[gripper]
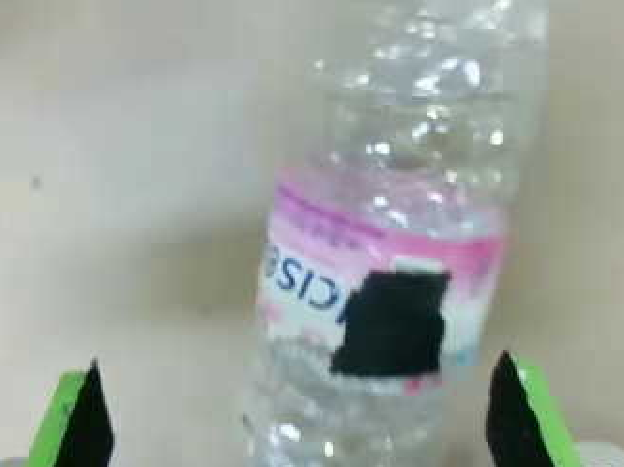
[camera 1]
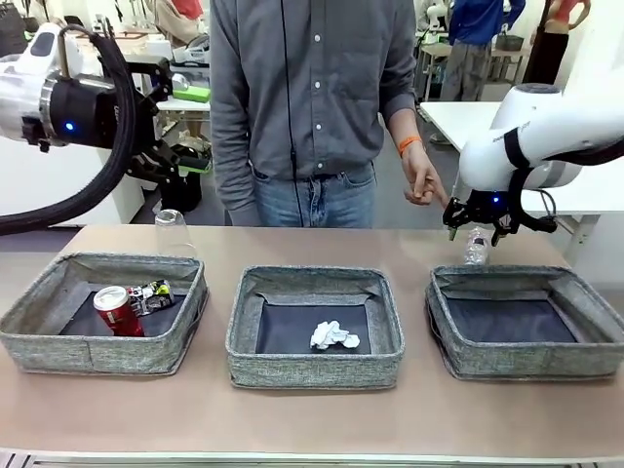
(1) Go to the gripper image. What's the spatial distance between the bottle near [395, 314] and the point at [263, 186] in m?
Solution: 0.064 m
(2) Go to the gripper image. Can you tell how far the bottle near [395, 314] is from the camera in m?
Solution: 0.139 m
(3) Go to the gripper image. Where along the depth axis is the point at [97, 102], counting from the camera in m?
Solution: 0.181 m
